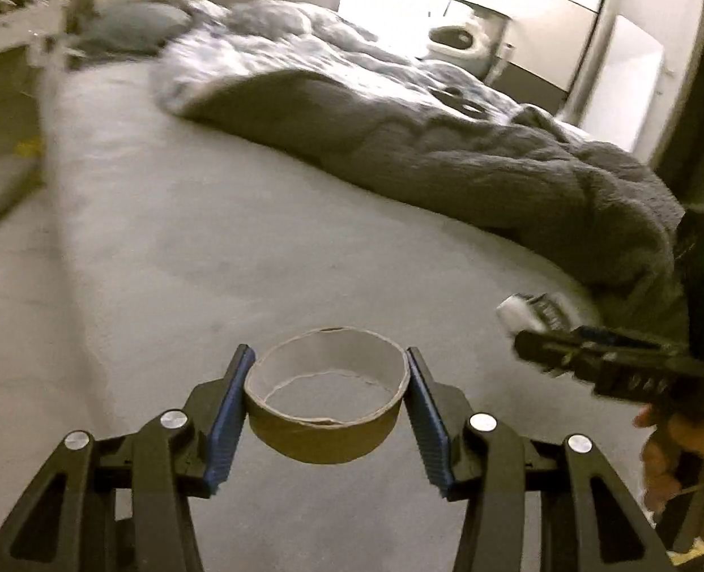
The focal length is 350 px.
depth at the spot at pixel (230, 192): 0.33 metres
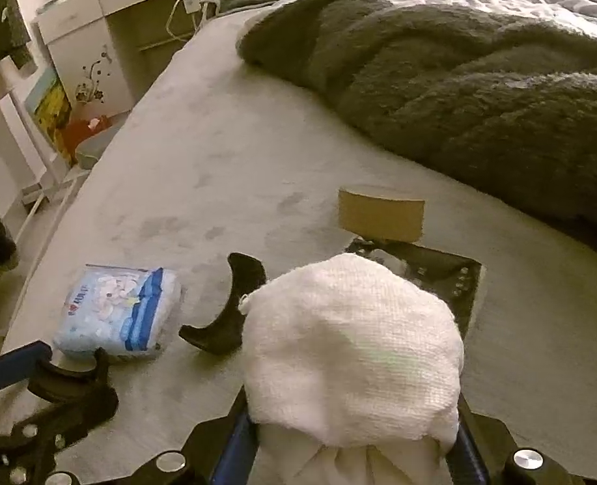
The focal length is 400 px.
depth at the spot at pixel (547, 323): 0.16 metres
